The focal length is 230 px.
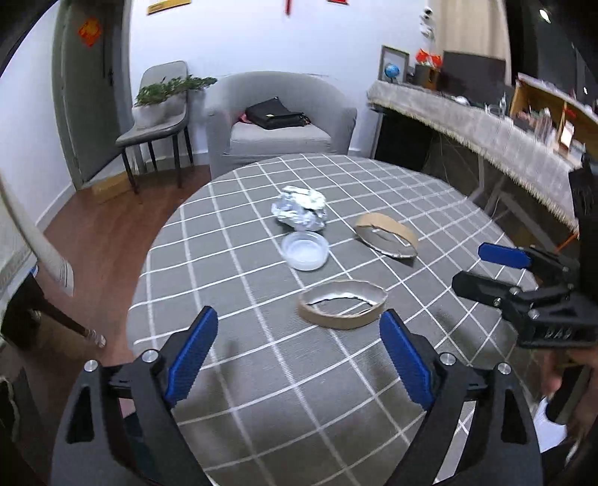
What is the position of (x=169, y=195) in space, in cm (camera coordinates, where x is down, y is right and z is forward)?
(-31.9, -77.8, 122.3)

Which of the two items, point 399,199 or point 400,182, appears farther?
point 400,182

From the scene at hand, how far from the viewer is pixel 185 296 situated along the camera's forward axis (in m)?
0.162

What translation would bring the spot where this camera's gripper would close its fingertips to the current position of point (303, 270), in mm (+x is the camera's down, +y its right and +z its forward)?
(-16, 6, 61)

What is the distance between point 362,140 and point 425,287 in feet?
5.600

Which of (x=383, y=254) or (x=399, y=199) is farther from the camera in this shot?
(x=399, y=199)

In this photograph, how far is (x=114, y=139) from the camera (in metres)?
1.777

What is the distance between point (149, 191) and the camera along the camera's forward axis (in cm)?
125.3

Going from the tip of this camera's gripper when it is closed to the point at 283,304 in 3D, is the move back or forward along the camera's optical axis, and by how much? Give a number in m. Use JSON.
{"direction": "forward", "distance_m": 0.035}

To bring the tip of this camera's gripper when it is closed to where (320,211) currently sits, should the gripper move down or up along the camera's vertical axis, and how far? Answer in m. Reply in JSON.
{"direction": "up", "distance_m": 0.068}

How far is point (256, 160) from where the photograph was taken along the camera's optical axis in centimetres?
98.7

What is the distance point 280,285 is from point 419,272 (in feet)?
0.432

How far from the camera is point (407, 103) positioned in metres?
1.023

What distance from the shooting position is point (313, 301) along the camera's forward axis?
16.8cm

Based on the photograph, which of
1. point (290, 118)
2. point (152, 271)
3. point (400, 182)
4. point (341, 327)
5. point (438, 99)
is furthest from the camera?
point (290, 118)

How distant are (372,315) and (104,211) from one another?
64.80 inches

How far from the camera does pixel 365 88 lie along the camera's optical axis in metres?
1.327

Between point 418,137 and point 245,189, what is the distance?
157.4 centimetres

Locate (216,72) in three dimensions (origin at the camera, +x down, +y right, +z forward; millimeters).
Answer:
(-1144, -525, 1111)

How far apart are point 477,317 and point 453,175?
1.503m

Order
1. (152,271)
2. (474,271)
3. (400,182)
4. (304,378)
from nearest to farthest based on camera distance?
(304,378), (152,271), (474,271), (400,182)

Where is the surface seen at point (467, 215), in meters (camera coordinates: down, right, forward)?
(-0.051, 0.270, 0.287)

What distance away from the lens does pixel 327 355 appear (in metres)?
0.138

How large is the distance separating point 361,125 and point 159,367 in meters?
1.852

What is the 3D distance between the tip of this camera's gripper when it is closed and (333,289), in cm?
5.5

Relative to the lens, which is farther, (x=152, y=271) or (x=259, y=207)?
(x=259, y=207)

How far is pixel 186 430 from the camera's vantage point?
0.091 meters
